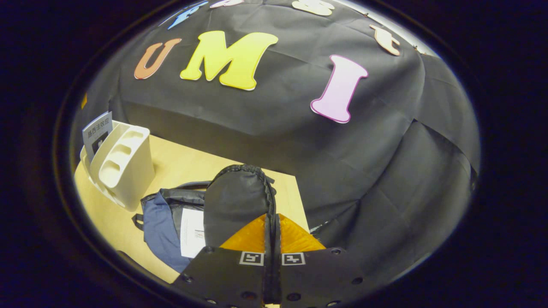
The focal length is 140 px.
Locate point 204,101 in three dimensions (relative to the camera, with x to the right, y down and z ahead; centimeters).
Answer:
(-27.0, -30.4, 47.2)

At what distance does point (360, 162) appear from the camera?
592mm

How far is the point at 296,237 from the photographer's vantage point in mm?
97

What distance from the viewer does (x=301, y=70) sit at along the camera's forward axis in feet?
1.248

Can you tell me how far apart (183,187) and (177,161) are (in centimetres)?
18.8

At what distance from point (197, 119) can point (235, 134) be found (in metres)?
0.193

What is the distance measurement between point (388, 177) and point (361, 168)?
181 mm

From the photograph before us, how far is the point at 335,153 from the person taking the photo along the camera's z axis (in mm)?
588

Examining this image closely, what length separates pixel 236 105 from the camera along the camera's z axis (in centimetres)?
48.5

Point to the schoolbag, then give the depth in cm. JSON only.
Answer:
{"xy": [235, 201], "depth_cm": 15.9}

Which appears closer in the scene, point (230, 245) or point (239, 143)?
point (230, 245)

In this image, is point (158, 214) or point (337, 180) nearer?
point (158, 214)

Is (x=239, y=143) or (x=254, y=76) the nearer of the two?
(x=254, y=76)

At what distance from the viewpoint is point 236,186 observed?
17.0 centimetres

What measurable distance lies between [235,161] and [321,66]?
60.9 cm

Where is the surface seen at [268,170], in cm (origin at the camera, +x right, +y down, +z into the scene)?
(-1.5, 1.7, 71.0)

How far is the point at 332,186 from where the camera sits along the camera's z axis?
2.297 feet

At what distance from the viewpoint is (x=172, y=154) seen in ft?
1.781
